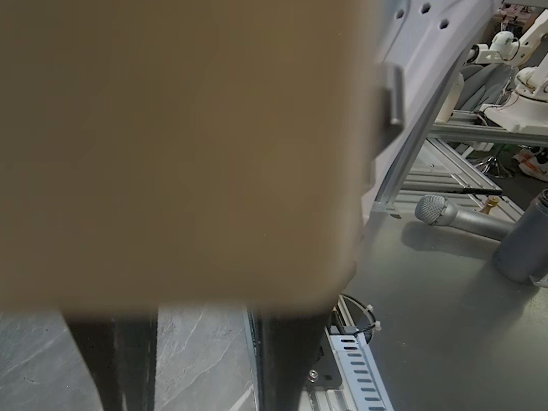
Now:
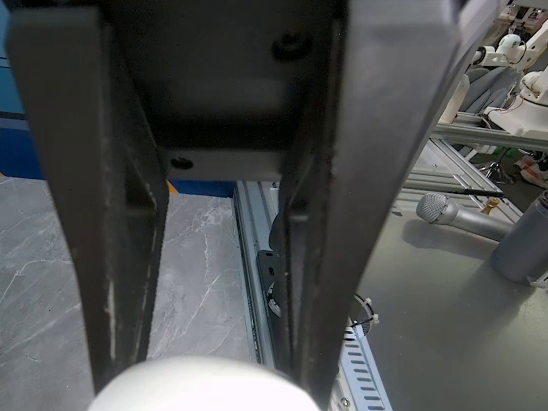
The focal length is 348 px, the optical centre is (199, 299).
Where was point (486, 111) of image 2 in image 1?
[482, 108]
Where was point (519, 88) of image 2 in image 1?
[514, 84]
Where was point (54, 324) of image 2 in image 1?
[51, 344]
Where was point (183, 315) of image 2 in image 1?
[182, 330]
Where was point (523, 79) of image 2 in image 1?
[518, 75]
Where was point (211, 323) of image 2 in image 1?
[211, 337]
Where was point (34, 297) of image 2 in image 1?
[31, 317]
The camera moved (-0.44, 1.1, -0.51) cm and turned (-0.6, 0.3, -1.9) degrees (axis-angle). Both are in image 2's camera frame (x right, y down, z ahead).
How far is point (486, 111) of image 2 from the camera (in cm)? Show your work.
In image 1: (482, 108)
Lens distortion: small, but non-square pixels can throw off triangulation
Depth ~ 98.9 cm
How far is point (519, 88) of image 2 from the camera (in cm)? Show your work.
In image 1: (514, 84)
Lens distortion: small, but non-square pixels can throw off triangulation
Depth ~ 93.8 cm
